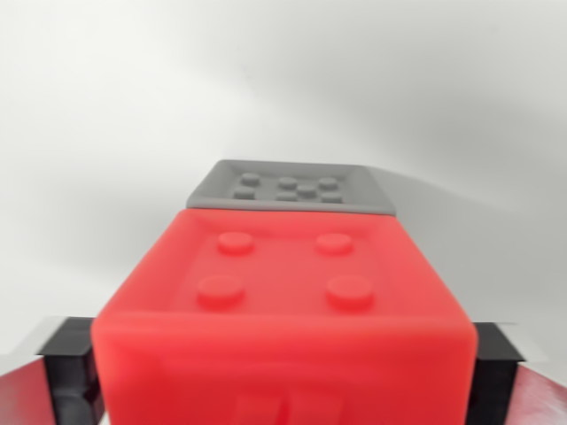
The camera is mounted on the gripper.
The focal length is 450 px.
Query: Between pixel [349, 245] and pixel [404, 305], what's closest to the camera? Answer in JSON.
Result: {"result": "pixel [404, 305]"}
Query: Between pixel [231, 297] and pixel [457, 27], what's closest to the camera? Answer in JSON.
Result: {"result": "pixel [231, 297]"}
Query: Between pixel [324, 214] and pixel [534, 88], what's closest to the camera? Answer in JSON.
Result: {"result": "pixel [324, 214]"}
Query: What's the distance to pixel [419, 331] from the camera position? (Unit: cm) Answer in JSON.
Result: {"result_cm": 6.7}
